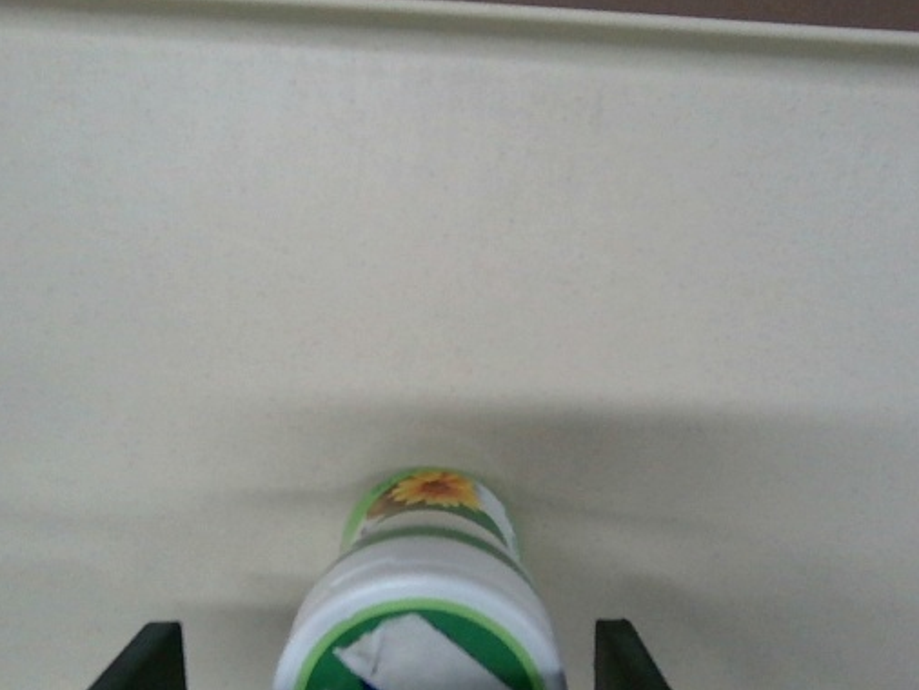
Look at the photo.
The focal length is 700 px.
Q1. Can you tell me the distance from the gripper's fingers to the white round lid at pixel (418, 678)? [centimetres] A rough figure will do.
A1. 3 cm in a straight line.

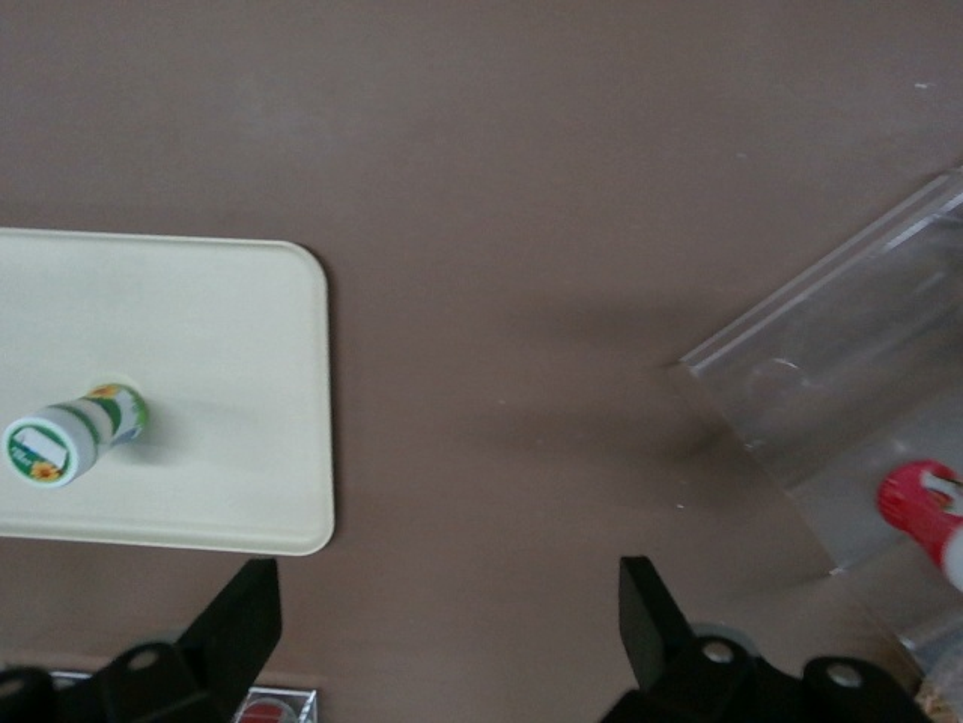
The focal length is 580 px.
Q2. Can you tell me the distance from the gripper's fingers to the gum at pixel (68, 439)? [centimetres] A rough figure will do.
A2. 37 cm in a straight line.

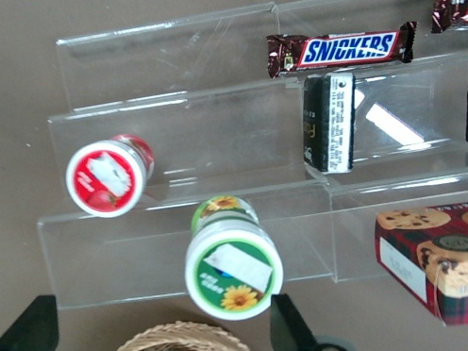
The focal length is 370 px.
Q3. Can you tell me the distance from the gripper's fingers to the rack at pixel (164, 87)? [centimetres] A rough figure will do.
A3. 30 cm in a straight line.

